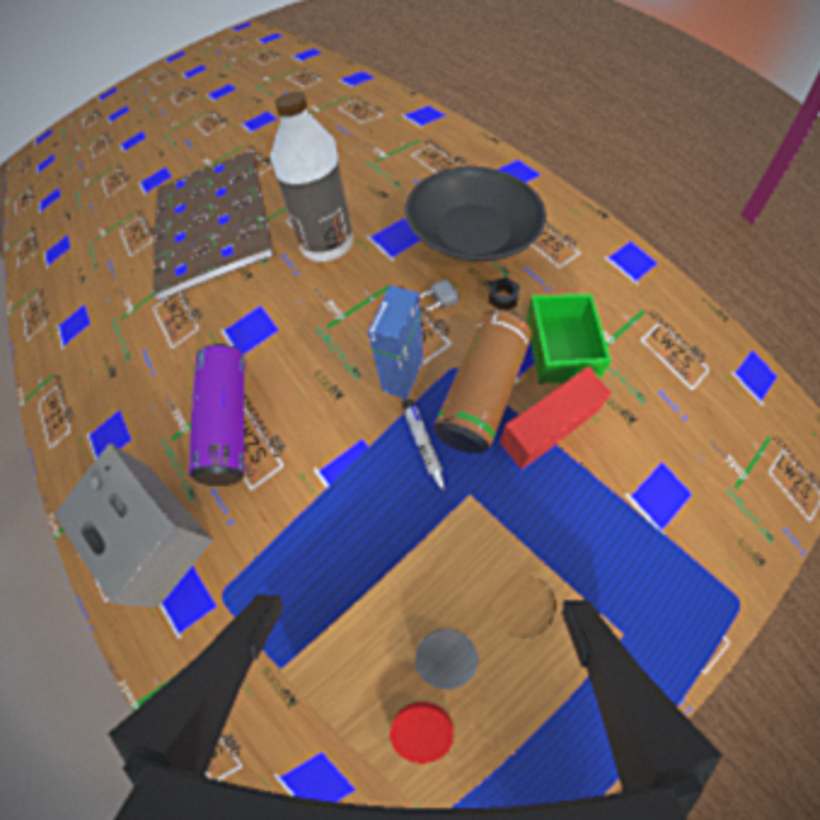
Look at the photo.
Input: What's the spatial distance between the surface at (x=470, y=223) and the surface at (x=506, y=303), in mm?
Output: 132
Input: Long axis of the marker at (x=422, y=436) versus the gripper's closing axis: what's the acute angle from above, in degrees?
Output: 68
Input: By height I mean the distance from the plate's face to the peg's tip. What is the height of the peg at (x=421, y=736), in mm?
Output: 22
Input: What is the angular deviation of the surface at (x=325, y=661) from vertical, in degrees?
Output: 90
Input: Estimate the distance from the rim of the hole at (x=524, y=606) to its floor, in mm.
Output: 7
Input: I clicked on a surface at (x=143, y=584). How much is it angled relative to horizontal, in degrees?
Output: 89
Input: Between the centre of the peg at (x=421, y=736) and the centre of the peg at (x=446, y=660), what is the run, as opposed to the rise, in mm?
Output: 61
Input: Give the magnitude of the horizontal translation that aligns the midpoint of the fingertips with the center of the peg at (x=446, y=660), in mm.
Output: 40
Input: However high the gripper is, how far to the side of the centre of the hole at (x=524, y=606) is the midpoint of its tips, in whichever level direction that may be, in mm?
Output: 71
